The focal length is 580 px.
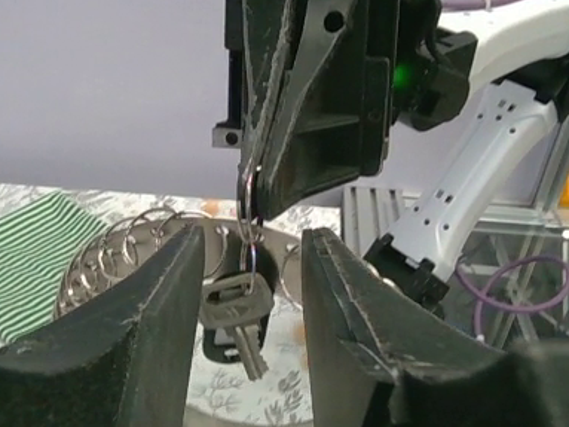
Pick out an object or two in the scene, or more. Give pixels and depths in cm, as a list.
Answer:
- dark key (235,308): 16.8 cm

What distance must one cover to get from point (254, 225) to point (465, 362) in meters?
0.11

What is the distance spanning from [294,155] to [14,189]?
0.78 meters

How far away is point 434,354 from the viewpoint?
72 millimetres

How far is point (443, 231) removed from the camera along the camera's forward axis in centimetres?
54.4

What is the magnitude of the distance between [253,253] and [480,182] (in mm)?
423

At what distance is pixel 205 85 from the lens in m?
0.81

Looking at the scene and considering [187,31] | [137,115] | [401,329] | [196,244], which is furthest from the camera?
[137,115]

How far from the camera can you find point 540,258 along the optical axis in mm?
783

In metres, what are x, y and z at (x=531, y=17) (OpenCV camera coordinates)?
(0.191, -0.152, 0.441)

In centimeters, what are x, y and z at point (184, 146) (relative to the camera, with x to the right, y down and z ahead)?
(-15.3, -10.3, 87.7)

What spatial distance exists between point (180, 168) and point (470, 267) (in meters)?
0.45

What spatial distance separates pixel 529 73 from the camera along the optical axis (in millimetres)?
535

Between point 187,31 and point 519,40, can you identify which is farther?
point 187,31

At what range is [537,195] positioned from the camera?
0.88 metres

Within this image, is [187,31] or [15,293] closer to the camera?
[15,293]

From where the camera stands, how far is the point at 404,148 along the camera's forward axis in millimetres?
868

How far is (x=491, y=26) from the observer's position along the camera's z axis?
16.28 inches
